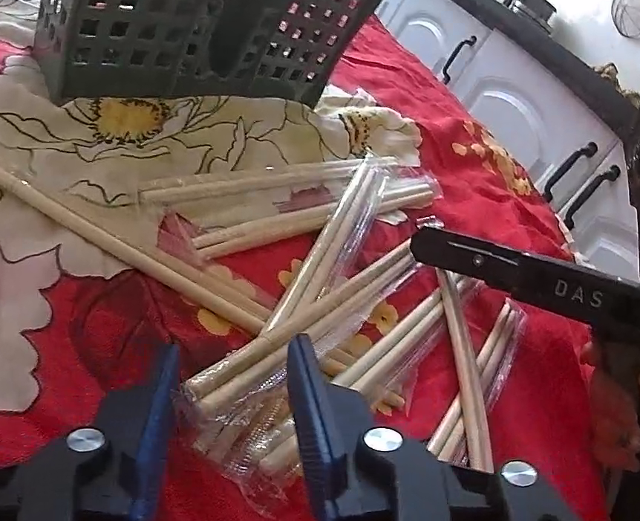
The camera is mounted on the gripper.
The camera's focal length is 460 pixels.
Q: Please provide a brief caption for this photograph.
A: Wrapped chopsticks scattered on a floral tablecloth
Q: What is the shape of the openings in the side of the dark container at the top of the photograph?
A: The openings are roughly square.
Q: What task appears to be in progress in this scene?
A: Hand-held grippers appear to be picking up wooden chopsticks from a pile, possibly to place them in the basket.
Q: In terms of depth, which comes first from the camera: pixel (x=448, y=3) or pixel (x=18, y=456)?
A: Pretty sure it's pixel (x=18, y=456).
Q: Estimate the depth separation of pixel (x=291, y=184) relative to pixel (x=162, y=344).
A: Roughly 3.7 inches.
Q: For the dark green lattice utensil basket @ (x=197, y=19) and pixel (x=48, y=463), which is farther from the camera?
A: I think the dark green lattice utensil basket @ (x=197, y=19).
